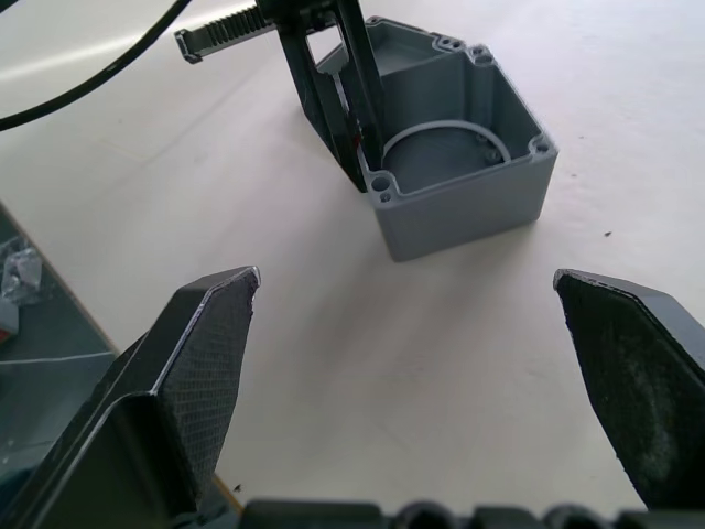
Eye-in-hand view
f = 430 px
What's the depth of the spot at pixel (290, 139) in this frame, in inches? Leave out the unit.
10
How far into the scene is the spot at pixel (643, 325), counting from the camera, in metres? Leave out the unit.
0.07
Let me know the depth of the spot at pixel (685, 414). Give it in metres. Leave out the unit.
0.06
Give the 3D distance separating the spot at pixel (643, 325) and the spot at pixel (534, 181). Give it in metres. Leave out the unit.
0.11
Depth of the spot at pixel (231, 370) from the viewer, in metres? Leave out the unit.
0.08
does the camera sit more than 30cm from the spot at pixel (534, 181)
Nope.
